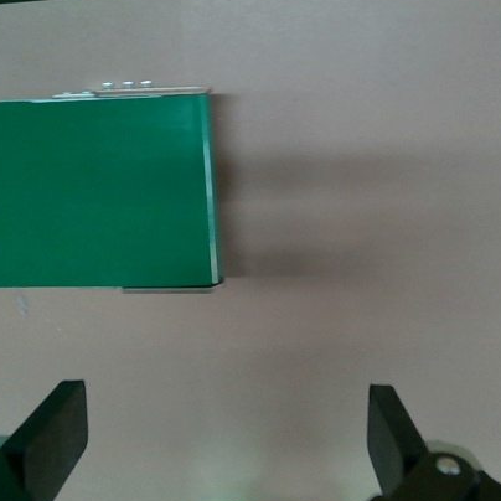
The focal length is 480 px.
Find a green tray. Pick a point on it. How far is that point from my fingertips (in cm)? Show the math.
Where the fingertips would meet: at (231, 396), depth ~ 16.4 cm
Green tray: at (27, 194), depth ~ 36.8 cm
Forward = object depth - fingertip depth = 36.8 - 16.4 = 20.4 cm
Right of the fingertips ~ -17.1 cm
Down from the fingertips ~ -8.1 cm
Total distance = sqrt(forward**2 + right**2 + down**2) = sqrt(20.4**2 + (-17.1)**2 + (-8.1)**2) = 27.8 cm
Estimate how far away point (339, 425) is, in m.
0.504
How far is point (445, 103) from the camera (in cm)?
39.6
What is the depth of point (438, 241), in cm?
43.4
